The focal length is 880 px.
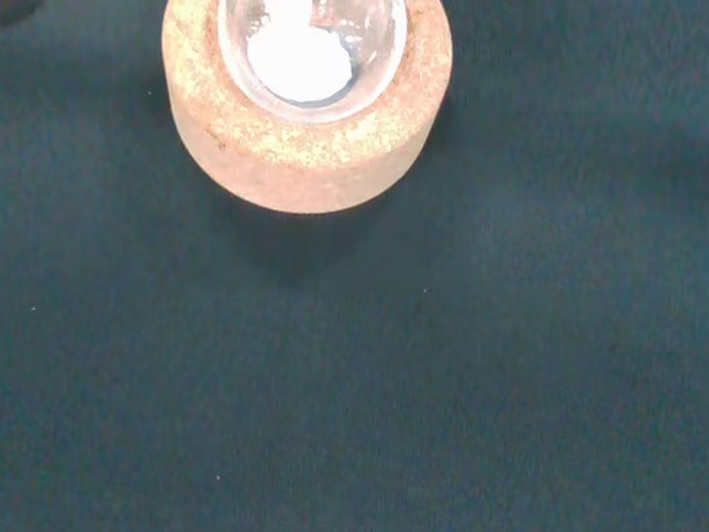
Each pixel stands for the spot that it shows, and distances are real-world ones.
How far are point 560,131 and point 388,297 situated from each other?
7.8 centimetres

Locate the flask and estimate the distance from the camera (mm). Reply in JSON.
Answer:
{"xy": [311, 12], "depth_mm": 223}

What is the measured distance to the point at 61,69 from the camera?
0.855 feet

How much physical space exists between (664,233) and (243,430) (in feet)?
0.451

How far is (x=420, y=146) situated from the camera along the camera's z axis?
257mm

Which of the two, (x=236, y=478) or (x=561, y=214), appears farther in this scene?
(x=561, y=214)

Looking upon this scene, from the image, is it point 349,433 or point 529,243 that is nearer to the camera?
point 349,433

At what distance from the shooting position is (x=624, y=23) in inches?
11.51

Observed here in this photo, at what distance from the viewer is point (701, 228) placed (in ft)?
0.887

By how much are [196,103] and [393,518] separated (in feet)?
0.390

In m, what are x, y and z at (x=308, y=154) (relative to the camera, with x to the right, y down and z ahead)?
(-0.012, -0.029, 0.230)

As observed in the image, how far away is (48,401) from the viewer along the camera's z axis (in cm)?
22.8

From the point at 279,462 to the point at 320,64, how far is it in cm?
10.5

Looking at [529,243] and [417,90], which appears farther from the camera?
[529,243]

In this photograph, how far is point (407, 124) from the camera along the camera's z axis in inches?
9.31

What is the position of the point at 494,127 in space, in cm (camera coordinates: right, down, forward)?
(4.3, -4.3, 27.3)

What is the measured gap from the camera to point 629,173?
274 millimetres

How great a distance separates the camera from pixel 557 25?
28.9 cm
